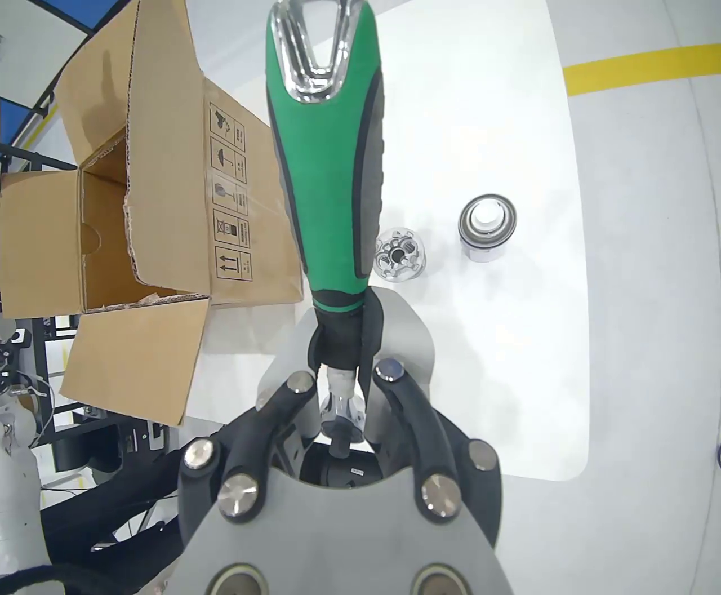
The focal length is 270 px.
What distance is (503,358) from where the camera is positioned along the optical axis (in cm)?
29.7

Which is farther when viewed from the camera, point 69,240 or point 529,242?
point 69,240

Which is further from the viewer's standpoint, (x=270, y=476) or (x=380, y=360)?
(x=380, y=360)

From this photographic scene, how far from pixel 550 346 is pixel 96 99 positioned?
63.1 cm

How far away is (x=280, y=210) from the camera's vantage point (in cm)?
37.3

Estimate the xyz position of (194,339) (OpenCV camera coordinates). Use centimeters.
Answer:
(-15.3, 4.1, 26.7)

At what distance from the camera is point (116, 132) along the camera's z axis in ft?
1.097

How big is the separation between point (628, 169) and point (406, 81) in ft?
2.562

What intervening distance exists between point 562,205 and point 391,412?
311 mm

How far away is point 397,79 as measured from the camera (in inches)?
13.37

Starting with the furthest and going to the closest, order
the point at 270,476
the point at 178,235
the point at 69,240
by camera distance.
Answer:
the point at 69,240 > the point at 178,235 > the point at 270,476

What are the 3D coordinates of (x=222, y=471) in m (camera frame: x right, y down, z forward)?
(-0.032, 0.043, 0.067)

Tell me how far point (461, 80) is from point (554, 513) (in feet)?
3.587

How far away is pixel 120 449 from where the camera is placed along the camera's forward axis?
1231mm

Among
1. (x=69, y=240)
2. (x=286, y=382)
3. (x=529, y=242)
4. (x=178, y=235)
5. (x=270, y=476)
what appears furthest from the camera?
(x=69, y=240)

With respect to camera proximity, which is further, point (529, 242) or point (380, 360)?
point (529, 242)

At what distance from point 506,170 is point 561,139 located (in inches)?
2.39

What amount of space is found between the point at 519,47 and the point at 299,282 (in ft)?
1.309

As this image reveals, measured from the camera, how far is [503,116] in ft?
0.949

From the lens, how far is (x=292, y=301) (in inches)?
15.66

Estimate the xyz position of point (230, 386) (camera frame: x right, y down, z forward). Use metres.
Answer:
(-0.212, 0.156, 0.481)

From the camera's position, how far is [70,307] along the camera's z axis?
392mm

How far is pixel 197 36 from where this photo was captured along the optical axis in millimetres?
1449
